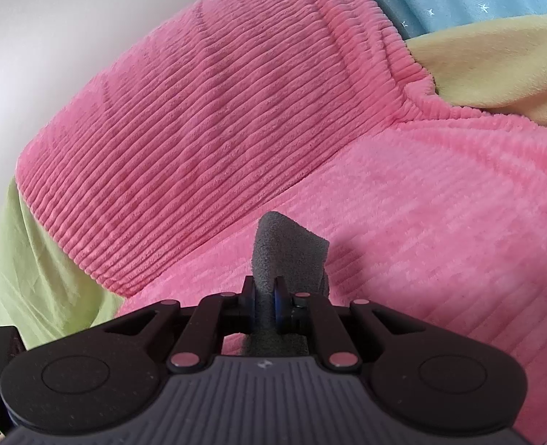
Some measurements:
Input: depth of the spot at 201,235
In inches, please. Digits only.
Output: 19.3
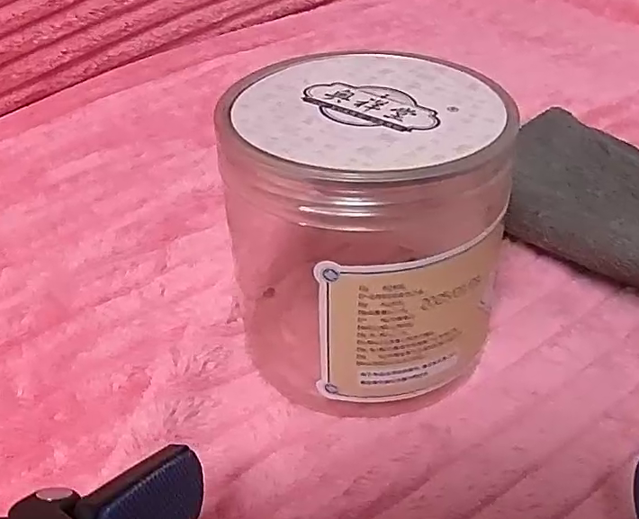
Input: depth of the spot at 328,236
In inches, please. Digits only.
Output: 6.7
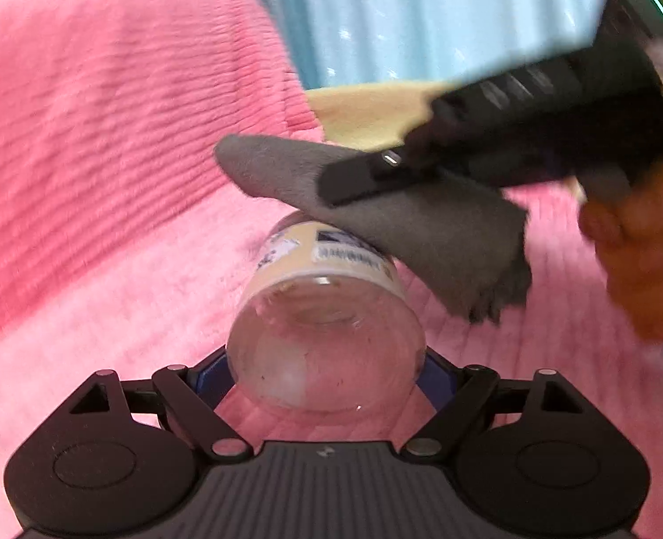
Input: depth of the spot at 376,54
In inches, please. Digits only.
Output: 22.0
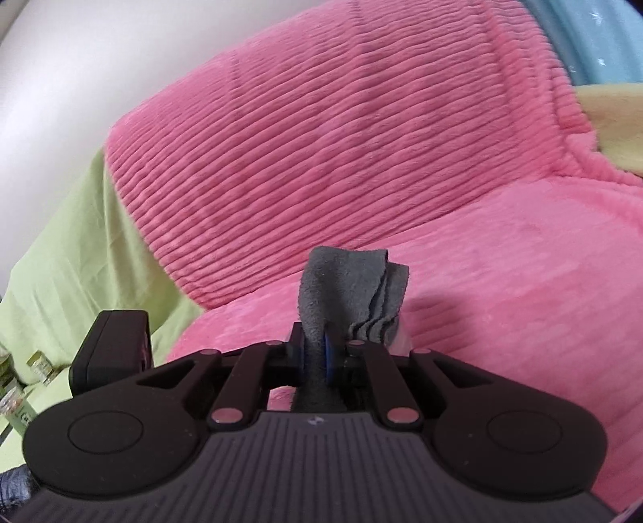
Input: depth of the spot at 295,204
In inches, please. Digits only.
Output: 17.2
